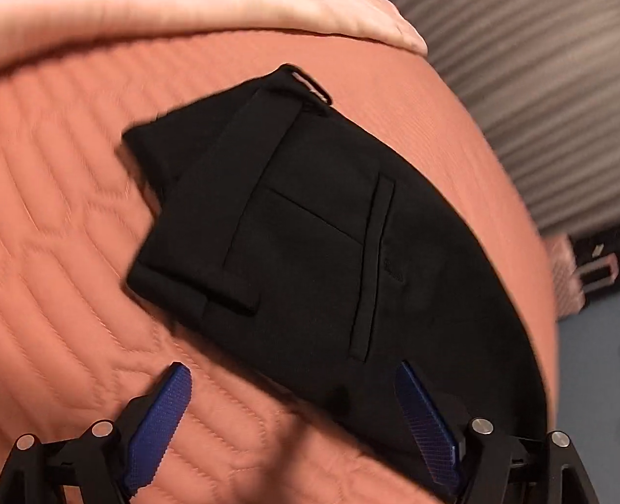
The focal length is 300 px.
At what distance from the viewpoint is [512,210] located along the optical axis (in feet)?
2.73

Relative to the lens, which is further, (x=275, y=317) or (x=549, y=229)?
(x=549, y=229)

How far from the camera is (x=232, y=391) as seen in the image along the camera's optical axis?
4.84 inches

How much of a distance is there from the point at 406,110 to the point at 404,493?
1.641 ft

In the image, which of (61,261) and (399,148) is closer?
(61,261)

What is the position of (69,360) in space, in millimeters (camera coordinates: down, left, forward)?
(39, 94, 85)

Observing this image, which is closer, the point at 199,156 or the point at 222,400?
the point at 222,400

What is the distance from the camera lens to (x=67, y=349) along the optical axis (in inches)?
3.39

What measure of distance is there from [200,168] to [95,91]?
9.4 centimetres

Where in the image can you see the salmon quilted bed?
(24,250)

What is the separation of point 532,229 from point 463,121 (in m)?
0.63

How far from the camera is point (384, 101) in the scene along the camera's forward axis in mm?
390

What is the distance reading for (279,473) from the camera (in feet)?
0.39

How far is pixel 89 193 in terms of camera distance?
0.11 meters

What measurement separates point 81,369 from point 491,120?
1.82 m

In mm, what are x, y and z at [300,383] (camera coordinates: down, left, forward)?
(61, 4, 133)

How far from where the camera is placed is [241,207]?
5.68 inches

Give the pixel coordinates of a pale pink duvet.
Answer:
(122,0)

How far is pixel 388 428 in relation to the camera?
0.499 feet
